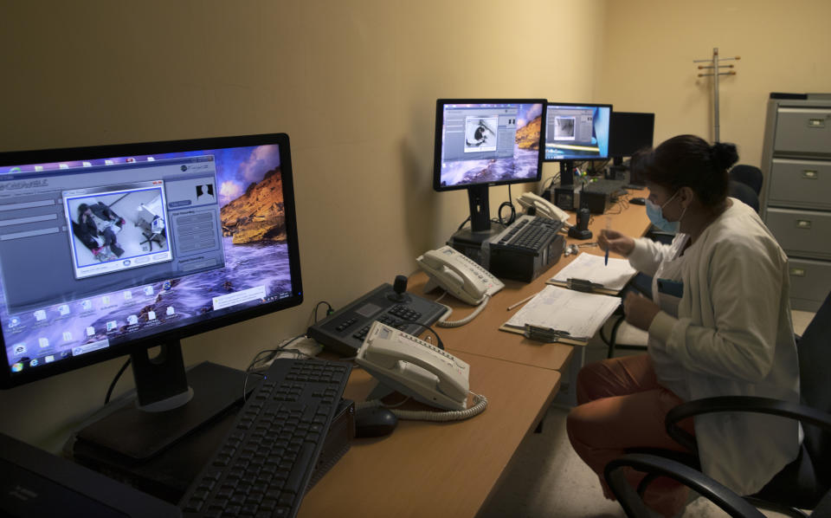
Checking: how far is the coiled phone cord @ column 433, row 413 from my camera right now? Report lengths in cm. Roughly 137 cm.
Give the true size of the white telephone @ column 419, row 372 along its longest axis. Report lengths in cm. Roughly 26 cm.
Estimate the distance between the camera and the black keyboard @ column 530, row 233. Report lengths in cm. Roughly 215 cm.
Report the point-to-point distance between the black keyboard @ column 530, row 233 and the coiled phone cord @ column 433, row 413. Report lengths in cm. Roughly 91 cm.
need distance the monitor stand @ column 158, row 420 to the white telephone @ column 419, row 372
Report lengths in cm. Roughly 47 cm.
